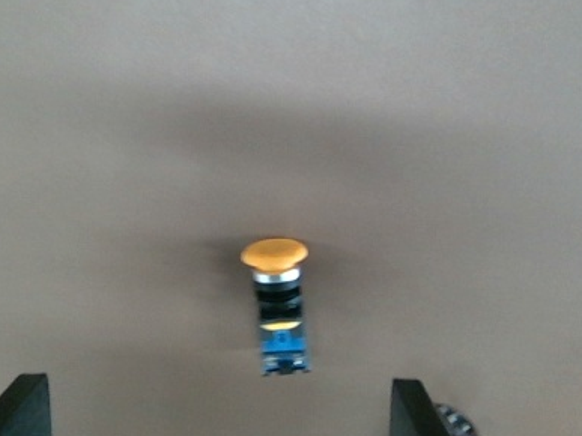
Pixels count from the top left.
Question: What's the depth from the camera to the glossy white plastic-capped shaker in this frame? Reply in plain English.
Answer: There isn't a glossy white plastic-capped shaker in this view.

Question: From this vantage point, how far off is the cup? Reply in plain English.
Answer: I can't spot any cup.

